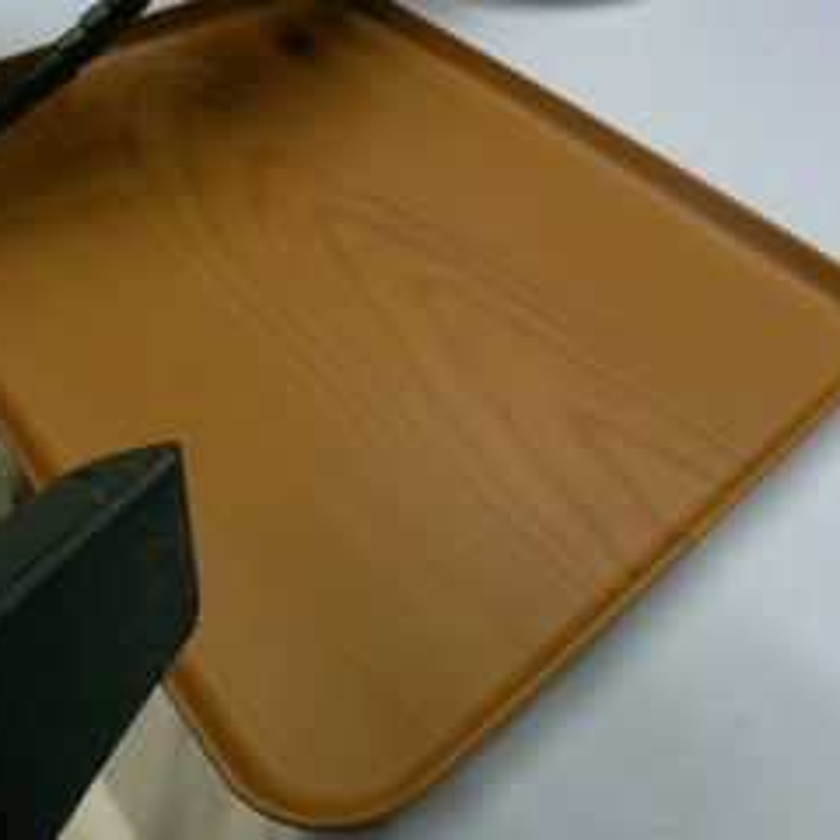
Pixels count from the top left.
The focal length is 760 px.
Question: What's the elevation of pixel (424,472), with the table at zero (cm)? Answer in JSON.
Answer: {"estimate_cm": 0.0}

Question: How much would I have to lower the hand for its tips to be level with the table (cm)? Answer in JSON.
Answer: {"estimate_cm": 11.0}

